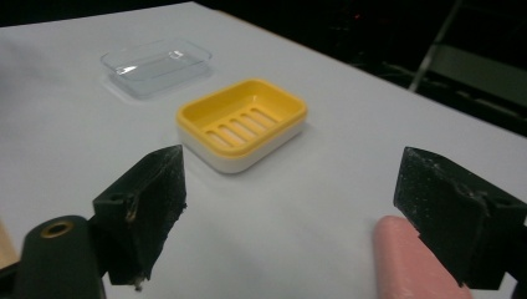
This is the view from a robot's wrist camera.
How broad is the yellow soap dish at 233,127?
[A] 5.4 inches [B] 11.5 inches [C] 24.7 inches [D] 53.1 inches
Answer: [A] 5.4 inches
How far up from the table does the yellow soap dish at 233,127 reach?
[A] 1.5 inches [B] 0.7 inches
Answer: [A] 1.5 inches
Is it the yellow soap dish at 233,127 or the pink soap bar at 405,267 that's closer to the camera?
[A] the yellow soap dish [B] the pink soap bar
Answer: [B] the pink soap bar
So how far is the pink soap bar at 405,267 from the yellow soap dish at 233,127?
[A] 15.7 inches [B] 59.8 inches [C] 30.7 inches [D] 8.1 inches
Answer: [D] 8.1 inches
